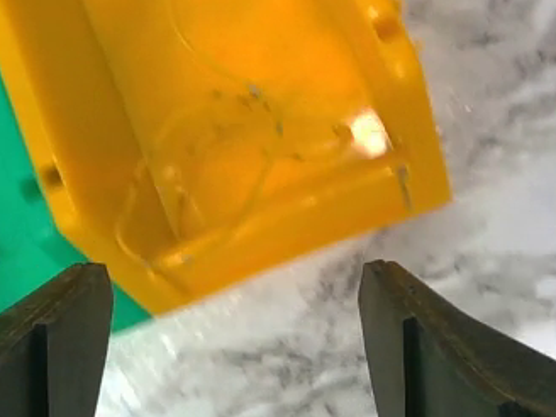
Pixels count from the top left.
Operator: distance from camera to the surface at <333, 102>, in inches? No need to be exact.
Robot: 11 inches.
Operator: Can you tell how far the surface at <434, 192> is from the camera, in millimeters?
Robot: 233 millimeters.
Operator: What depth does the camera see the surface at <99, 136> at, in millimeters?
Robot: 244 millimeters.
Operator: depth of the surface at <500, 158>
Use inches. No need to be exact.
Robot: 10 inches.
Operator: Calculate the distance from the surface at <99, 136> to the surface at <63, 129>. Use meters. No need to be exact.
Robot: 0.03 meters.
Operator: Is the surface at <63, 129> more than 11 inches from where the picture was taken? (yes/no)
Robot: No.
